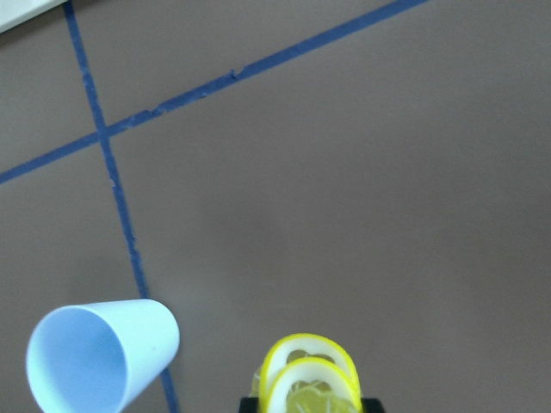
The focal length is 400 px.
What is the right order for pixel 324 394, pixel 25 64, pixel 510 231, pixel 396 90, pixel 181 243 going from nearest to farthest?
pixel 324 394
pixel 510 231
pixel 396 90
pixel 181 243
pixel 25 64

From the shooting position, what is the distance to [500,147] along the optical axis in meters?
0.27

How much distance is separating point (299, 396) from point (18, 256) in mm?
339

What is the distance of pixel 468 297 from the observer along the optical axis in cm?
26.9

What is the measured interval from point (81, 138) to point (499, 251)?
34.7 centimetres

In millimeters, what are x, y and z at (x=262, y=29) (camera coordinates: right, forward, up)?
(-11, 316, 139)

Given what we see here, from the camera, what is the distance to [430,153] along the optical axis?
280 mm

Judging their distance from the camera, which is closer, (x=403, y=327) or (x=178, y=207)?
(x=403, y=327)

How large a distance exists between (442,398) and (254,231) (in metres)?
0.18

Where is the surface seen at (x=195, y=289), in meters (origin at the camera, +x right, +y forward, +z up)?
(-0.066, 0.320, -0.068)

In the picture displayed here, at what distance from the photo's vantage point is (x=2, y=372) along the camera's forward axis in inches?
14.41

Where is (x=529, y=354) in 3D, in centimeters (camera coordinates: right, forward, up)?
(16.5, 25.8, -9.7)

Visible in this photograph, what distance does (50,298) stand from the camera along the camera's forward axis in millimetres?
356

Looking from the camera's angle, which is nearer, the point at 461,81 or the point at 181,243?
the point at 461,81

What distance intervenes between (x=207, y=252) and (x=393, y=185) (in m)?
0.15

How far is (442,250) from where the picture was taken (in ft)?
0.90

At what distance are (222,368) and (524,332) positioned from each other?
0.21 metres

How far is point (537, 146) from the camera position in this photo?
0.26 metres

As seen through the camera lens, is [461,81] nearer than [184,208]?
Yes

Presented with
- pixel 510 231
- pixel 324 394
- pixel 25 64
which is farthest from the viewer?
pixel 25 64

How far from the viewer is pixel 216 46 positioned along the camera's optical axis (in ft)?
1.07

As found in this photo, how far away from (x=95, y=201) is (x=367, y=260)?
0.774 feet

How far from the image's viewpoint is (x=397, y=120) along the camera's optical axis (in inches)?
11.27
